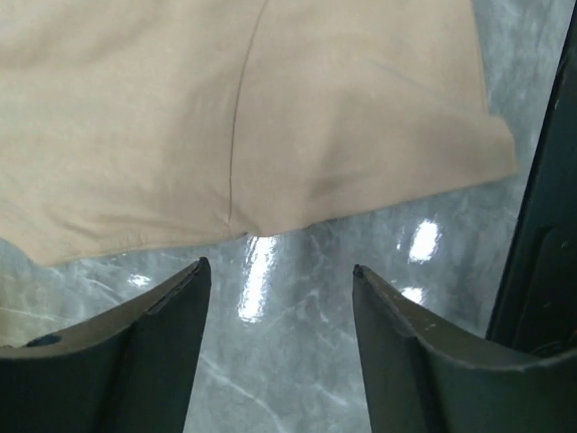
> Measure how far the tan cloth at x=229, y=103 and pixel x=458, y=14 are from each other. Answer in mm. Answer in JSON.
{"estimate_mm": 159}
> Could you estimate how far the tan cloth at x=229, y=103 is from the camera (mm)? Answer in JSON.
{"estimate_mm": 271}
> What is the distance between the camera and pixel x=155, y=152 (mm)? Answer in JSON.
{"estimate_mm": 279}
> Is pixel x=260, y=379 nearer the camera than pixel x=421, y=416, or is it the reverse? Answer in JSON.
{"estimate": "pixel x=421, y=416"}
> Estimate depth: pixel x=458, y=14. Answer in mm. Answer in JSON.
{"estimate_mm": 249}
